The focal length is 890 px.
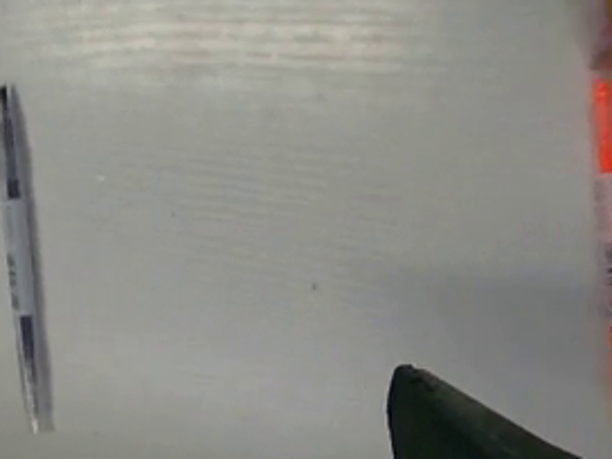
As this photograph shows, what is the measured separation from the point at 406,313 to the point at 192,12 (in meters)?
0.13

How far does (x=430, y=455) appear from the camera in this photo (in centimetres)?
12.6

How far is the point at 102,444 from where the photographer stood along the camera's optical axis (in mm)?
358

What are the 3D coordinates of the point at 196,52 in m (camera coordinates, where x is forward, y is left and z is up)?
(0.321, 0.040, 0.064)

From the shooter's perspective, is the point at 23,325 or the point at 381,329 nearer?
the point at 381,329

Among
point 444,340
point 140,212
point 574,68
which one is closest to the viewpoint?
point 574,68

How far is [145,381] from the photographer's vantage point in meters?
0.35

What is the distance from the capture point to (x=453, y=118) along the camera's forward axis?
30.1 cm

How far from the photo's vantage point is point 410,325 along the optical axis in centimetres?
31.6

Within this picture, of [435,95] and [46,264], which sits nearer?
[435,95]

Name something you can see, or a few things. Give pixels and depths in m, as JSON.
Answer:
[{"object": "silver pen", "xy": [21, 259], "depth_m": 0.351}]

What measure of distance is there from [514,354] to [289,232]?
8.7cm

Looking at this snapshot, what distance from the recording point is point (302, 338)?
0.33 metres

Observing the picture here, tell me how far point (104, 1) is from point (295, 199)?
10.3 cm

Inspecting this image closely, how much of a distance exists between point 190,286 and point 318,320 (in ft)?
0.17

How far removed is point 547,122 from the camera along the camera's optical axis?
11.58 inches

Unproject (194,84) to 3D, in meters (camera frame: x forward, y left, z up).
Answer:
(0.323, 0.041, 0.053)

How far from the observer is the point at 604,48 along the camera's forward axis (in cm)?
25.4
